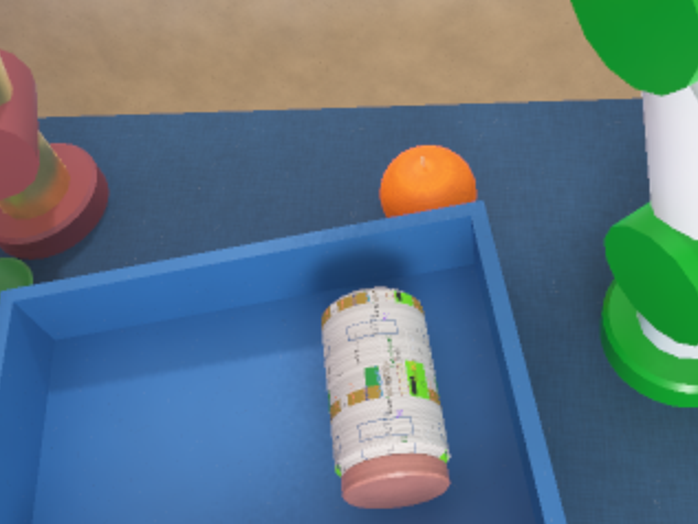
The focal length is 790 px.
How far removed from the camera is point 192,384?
2.159 ft

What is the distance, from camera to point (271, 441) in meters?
0.62

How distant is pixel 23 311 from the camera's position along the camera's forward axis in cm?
65.8

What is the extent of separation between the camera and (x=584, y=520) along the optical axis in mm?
554

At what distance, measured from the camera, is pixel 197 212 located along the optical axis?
75.7 cm

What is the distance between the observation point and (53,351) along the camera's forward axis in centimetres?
69.9

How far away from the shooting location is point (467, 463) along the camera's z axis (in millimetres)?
585

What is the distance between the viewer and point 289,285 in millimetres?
668

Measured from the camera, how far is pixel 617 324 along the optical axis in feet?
1.93
